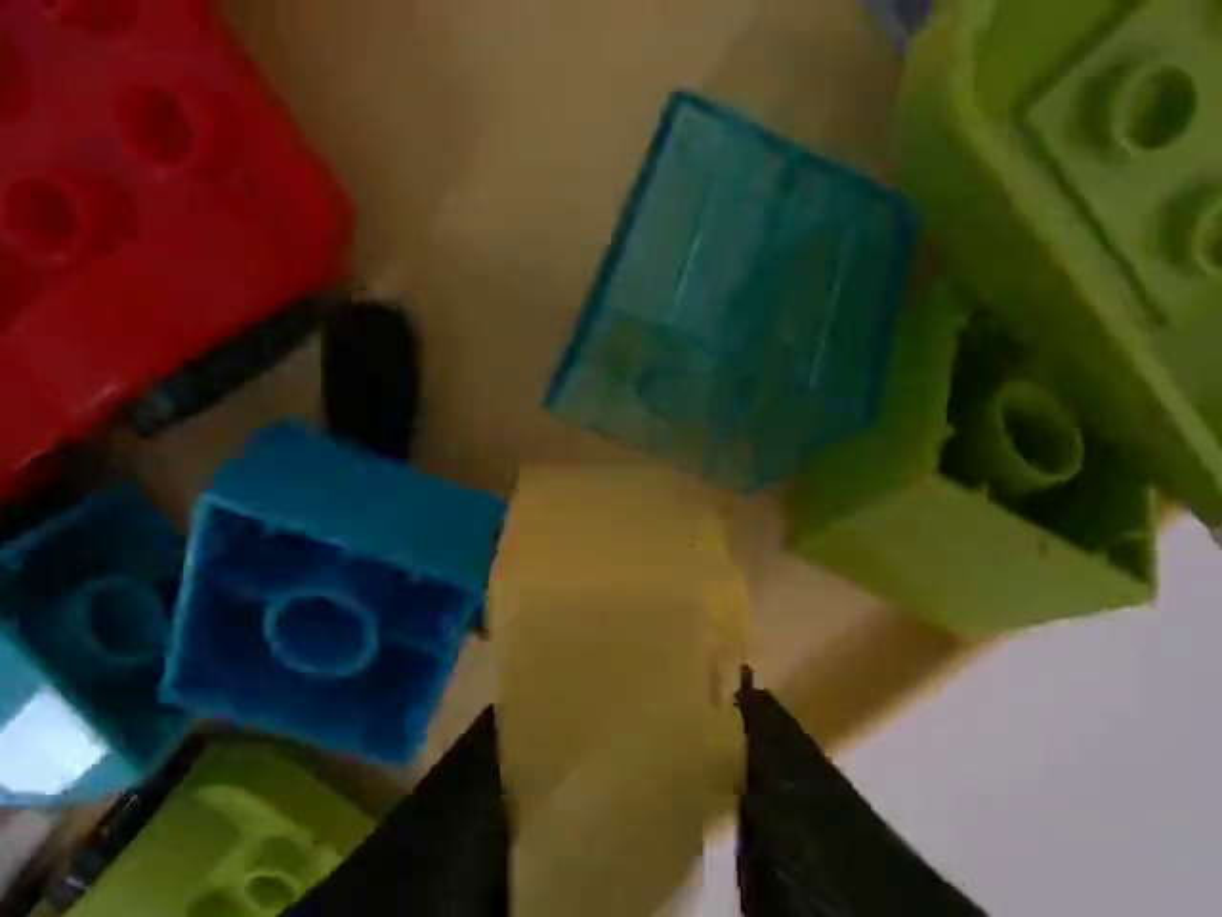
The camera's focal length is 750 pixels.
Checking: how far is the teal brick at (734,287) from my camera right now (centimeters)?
Depth: 8.4 centimeters.
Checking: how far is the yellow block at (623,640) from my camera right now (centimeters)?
Depth: 6.8 centimeters.
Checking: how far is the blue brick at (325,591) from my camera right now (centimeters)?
Depth: 8.5 centimeters.
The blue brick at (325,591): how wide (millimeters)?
33 millimeters wide.
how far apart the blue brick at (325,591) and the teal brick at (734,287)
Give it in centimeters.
They're about 5.8 centimeters apart.
